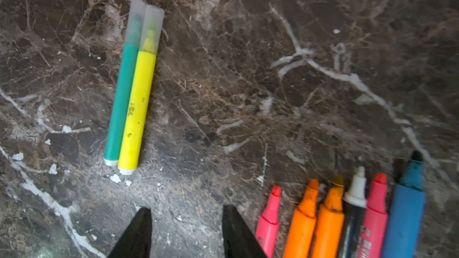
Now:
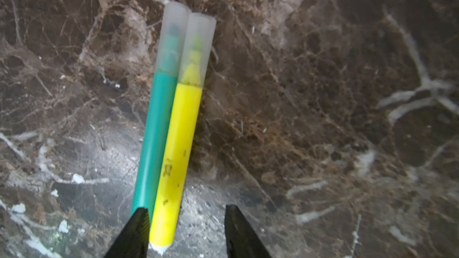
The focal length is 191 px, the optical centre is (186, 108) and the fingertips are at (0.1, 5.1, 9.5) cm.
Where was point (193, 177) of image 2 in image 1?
[152, 123]
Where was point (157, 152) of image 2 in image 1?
[124, 101]
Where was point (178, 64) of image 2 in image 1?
[139, 39]
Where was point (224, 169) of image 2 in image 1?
[174, 115]
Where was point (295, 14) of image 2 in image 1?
[216, 8]
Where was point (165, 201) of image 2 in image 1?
[129, 134]
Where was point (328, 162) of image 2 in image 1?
[242, 106]
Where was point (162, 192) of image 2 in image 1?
[127, 127]
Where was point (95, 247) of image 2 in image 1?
[77, 184]
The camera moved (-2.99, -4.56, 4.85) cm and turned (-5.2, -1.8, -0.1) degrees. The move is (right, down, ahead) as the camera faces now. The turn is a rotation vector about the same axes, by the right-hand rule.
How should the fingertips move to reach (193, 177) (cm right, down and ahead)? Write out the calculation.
Match in image 1: (152, 123)
Lens distortion: small
Without the rotation = (152, 123) rotated by (5.2, 1.8, 0.1) degrees = (158, 106)
Shift in y = 106 - 177 = -71 px
Pixels from centre = 106 - 108 = -2 px
Depth = (focal length * move down - pixels from centre * move ahead) / shift = (191 * (-4.56) - (-2) * 4.85) / (-71) = (-870.96 - (-9.7)) / (-71) = -861.26 / (-71) = 12.1 cm
Right of the camera ≈ 0.5 cm
Down from the camera ≈ 4.1 cm
From the fingertips = (right, down, depth) - fingertips = (0.5, 4.1, 12.1) - (0.1, 5.1, 9.5) = (0.4, -1.0, 2.6) cm
Would the fingertips close on that exact spot? no
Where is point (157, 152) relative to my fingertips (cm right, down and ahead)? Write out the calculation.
Match in image 1: (124, 101)
Lens distortion: small
Without the rotation = (124, 101) rotated by (5.2, 1.8, 0.1) degrees = (130, 84)
Shift in y = 84 - 152 = -68 px
Pixels from centre = 84 - 108 = -24 px
Depth = (focal length * move down - pixels from centre * move ahead) / shift = (191 * (-4.56) - (-24) * 4.85) / (-68) = (-870.96 - (-116.4)) / (-68) = -754.56 / (-68) = 11.1 cm
Right of the camera ≈ -1.7 cm
Down from the camera ≈ 2.4 cm
From the fingertips = (right, down, depth) - fingertips = (-1.7, 2.4, 11.1) - (0.1, 5.1, 9.5) = (-1.8, -2.7, 1.6) cm
Would the fingertips close on that exact spot? no
